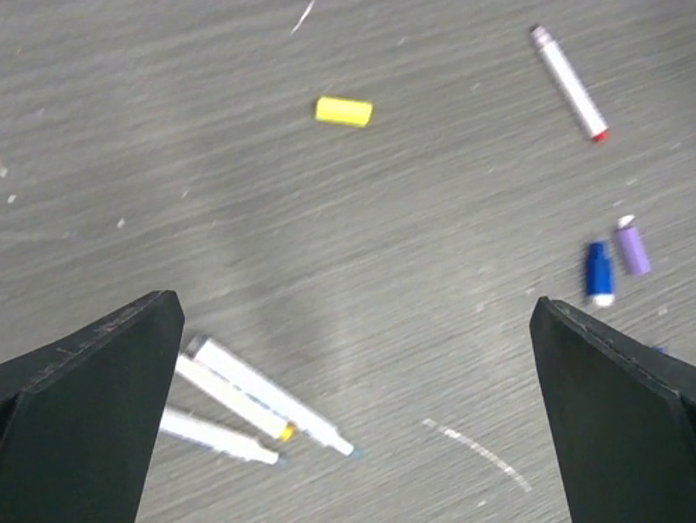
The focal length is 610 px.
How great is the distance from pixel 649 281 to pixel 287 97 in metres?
0.256

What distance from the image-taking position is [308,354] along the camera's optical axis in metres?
0.341

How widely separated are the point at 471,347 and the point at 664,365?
267 millimetres

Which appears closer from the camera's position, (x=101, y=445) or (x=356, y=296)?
(x=101, y=445)

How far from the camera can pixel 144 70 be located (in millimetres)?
334

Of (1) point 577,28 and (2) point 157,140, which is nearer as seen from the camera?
(2) point 157,140

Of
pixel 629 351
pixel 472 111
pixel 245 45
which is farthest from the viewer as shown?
pixel 472 111

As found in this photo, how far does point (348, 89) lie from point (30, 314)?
0.697 ft

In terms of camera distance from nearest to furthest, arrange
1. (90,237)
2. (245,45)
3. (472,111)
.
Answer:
(90,237), (245,45), (472,111)

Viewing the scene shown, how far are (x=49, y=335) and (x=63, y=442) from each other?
0.247 m

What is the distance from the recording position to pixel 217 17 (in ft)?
1.129

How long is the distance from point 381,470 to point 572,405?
0.243 m

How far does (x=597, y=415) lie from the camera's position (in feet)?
0.348

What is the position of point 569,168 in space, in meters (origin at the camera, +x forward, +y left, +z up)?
(0.381, -0.141, 0.059)

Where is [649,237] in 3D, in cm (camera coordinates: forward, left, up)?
(38.9, -19.7, 1.6)

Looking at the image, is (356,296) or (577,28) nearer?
(356,296)

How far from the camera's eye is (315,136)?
1.149ft

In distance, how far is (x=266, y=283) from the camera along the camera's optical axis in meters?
0.339

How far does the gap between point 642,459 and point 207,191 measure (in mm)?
283

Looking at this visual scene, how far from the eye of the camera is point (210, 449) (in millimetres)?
326

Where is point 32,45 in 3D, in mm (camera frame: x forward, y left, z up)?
(323, 170, 116)

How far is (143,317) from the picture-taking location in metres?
0.125

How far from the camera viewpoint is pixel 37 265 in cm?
31.6
